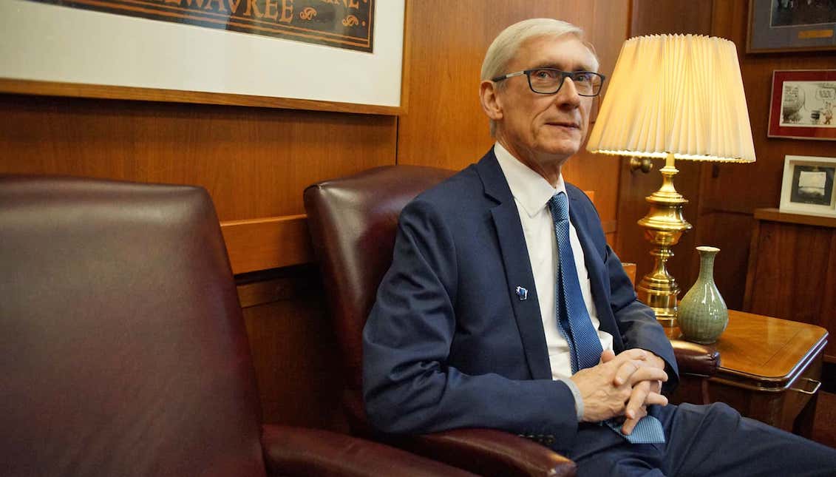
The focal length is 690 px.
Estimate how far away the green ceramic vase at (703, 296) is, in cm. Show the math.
Edges: (704, 246), (703, 345)
True size ≈ 30.3 cm
Size in the image = √((704 − 703)² + (345 − 246)²) = 99 px
Distance from the camera = focal length × true size ÷ size in the image = 690 × 30.3 ÷ 99 = 211.2 cm
